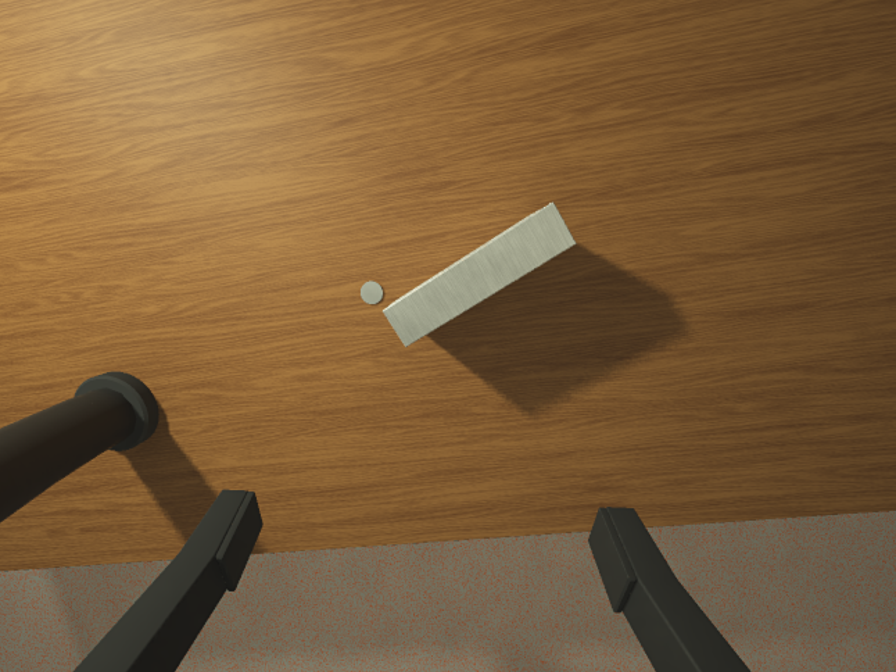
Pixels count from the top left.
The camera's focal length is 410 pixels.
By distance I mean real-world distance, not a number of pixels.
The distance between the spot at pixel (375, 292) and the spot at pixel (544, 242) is 7 inches.
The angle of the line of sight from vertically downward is 10°.
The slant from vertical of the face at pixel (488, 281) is 90°.
